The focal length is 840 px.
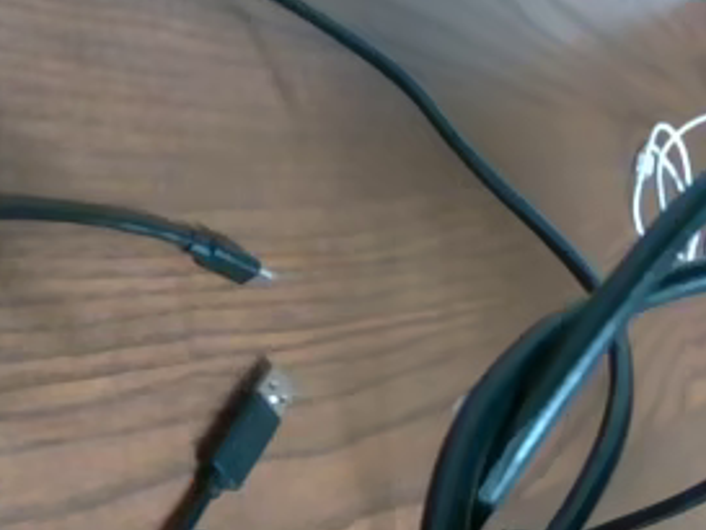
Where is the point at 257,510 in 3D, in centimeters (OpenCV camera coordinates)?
(-2.9, 7.4, 25.3)

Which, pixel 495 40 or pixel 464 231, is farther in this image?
pixel 495 40

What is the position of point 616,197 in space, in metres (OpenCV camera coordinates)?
(0.164, -0.042, 0.521)

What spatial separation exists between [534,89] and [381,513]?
0.260 meters

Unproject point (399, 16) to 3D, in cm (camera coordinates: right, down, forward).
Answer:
(2.1, -10.8, 36.9)

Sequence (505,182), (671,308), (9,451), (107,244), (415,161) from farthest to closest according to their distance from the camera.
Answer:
(671,308)
(505,182)
(415,161)
(107,244)
(9,451)

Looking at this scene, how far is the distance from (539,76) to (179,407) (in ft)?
1.016

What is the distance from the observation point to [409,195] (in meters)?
0.348

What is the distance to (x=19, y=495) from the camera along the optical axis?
0.198 meters

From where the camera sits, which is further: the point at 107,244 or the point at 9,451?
the point at 107,244

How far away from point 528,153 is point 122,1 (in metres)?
0.248

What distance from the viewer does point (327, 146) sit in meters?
0.312

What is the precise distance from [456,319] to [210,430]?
14.1 cm

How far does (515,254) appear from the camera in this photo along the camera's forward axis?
16.03 inches

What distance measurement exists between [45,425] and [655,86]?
0.537 metres

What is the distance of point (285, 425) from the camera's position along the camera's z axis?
270mm

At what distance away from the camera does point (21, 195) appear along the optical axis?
0.215 meters

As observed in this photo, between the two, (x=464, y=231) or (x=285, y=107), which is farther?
(x=464, y=231)

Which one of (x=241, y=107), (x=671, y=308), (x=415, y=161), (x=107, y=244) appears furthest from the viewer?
(x=671, y=308)

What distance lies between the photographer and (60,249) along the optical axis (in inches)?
8.66

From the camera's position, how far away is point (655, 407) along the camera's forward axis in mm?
506

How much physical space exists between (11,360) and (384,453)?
144 mm

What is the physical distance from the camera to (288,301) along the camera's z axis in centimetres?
28.2
